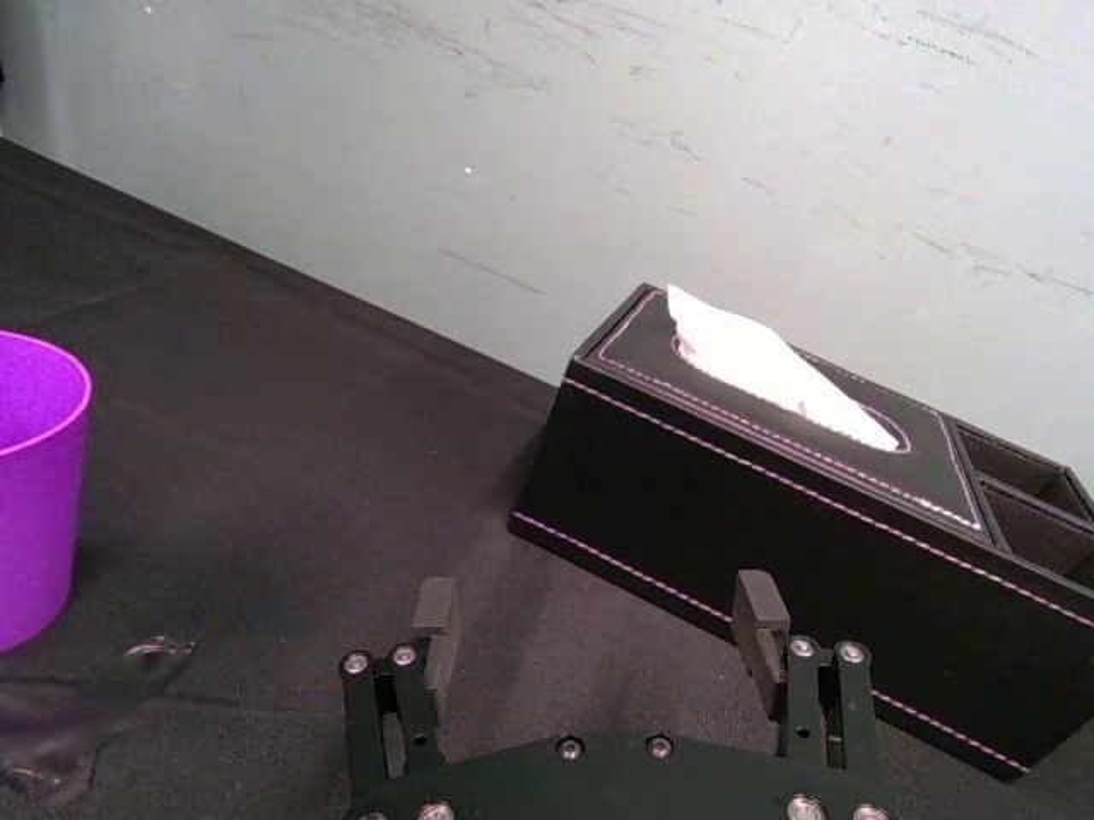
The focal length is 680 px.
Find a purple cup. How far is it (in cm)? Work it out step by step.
Pixel: (43, 380)
Opposite edges: (46, 344), (46, 627)
Size in the image = 627 − 344 = 283 px
Actual size ≈ 8.8 cm
Distance = focal length × actual size / size in the image = 680 × 8.8 / 283 = 21.1 cm
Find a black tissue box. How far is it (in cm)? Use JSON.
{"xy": [941, 550], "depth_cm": 24.6}
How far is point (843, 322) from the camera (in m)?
0.608
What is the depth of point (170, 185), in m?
0.805
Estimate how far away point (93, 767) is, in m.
0.183
